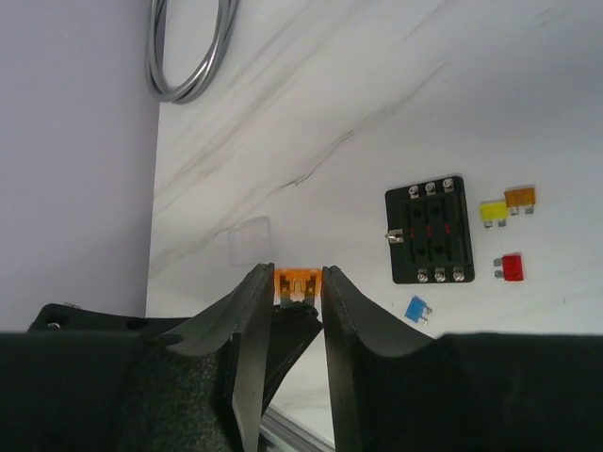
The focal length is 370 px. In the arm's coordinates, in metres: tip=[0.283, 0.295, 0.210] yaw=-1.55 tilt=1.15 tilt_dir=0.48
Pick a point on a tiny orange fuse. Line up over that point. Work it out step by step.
Tiny orange fuse: pixel (296, 284)
Where the gripper would land: (291, 273)
Error right in the image ≈ 0.001 m
Error up in the image ≈ -0.005 m
Image right, in the arm's axes = (cos(yaw), sin(yaw)) = (cos(-1.55), sin(-1.55)) = (0.021, -1.000)
Image up, in the arm's axes = (-sin(yaw), cos(yaw)) = (1.000, 0.021)
Move = error right * image right + error up * image up = 0.001 * (0.021, -1.000) + (-0.005) * (1.000, 0.021) = (-0.005, -0.001) m
Target = tip + move = (0.283, 0.295) + (-0.005, -0.001) = (0.278, 0.294) m
Length of the move = sqrt((-0.005)^2 + (-0.001)^2) = 0.005 m
Lined up before the move (within 0.02 m)? 0.005 < 0.02, so yes
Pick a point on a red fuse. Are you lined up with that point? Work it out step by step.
Red fuse: pixel (510, 267)
Where the gripper would land: (291, 273)
Error right in the image ≈ 0.026 m
Error up in the image ≈ -0.003 m
Image right, in the arm's axes = (cos(yaw), sin(yaw)) = (cos(-1.55), sin(-1.55)) = (0.021, -1.000)
Image up, in the arm's axes = (-sin(yaw), cos(yaw)) = (1.000, 0.021)
Move = error right * image right + error up * image up = 0.026 * (0.021, -1.000) + (-0.003) * (1.000, 0.021) = (-0.002, -0.026) m
Target = tip + move = (0.283, 0.295) + (-0.002, -0.026) = (0.281, 0.269) m
Length of the move = sqrt((-0.002)^2 + (-0.026)^2) = 0.026 m
Lined up (within 0.02 m)? 0.026 >= 0.02, so no
